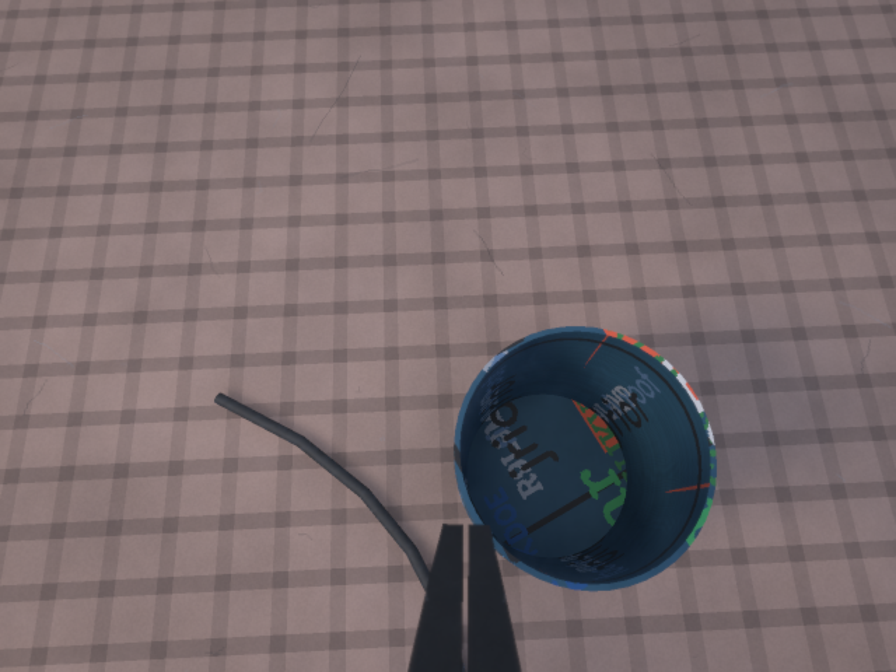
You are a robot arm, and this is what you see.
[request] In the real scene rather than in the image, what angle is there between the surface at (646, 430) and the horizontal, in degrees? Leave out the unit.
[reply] 86
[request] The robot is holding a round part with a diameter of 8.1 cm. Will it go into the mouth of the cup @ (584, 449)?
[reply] No.
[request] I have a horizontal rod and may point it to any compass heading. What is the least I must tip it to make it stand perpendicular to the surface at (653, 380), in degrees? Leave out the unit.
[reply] 1
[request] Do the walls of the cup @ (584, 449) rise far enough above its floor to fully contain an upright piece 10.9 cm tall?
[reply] No.
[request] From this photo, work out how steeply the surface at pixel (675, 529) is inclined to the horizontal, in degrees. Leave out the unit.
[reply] 90
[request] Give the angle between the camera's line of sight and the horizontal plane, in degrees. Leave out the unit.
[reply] 72
